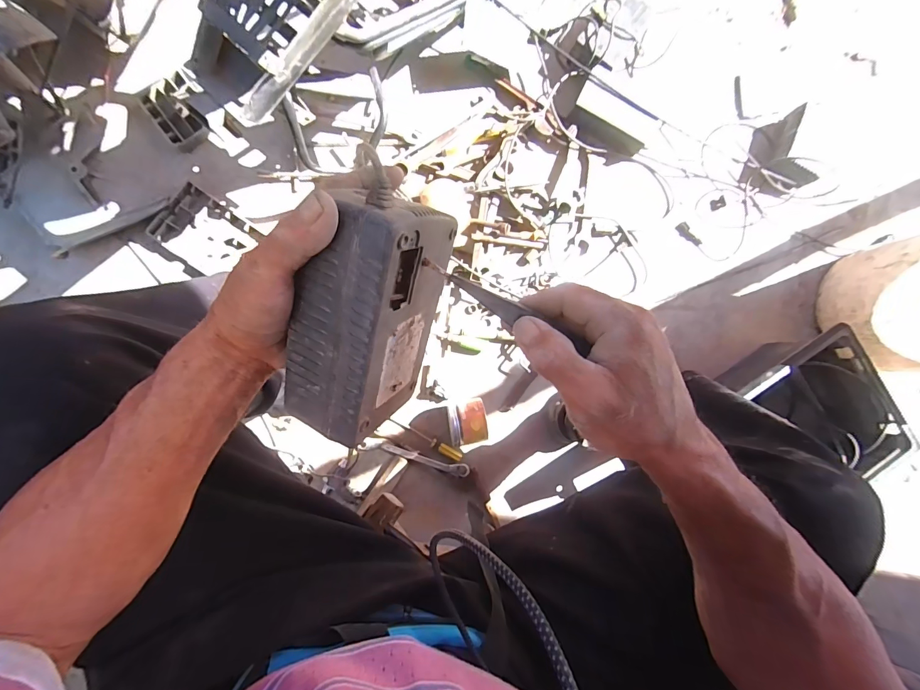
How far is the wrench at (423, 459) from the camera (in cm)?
76.6
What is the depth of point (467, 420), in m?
0.71
